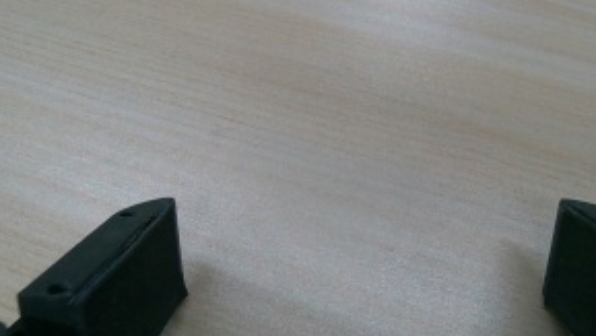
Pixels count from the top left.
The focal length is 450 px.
In this image, is the surface at (285, 293) over 140 millimetres away from the camera? Write 1 for yes and 0 for no.
0
In this image, is the surface at (273, 172) over 200 millimetres away from the camera? Write 1 for yes and 0 for no.
0
In this image, is the surface at (186, 279) over 210 millimetres away from the camera? Write 1 for yes and 0 for no.
0
In this image, is the surface at (170, 151) over 60 millimetres away from the camera? Write 1 for yes and 0 for no.
1
In this image, is the surface at (192, 7) over 300 millimetres away from the camera? Write 1 for yes and 0 for no.
0
In this image, is the surface at (376, 42) over 300 millimetres away from the camera? Write 1 for yes and 0 for no.
0
Find the distance between the surface at (143, 328) and the camera. Reply in plain English.
Maybe 74 millimetres.
